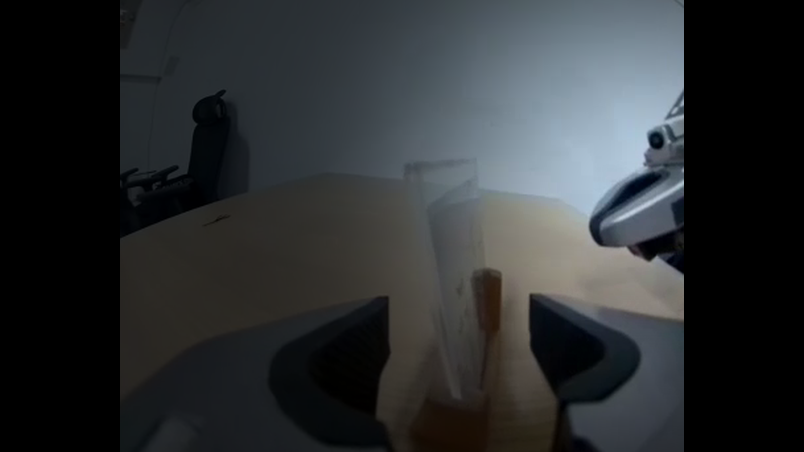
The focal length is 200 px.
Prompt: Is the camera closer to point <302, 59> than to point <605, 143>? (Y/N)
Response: N

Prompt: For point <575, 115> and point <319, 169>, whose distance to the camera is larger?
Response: point <319, 169>

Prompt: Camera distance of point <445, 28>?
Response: 535 mm

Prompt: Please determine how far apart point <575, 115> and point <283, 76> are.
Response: 1309 mm

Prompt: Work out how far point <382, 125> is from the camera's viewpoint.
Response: 738 mm

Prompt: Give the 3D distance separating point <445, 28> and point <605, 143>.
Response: 818 mm

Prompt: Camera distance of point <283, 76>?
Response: 762 mm

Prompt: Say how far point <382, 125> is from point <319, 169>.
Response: 350 mm

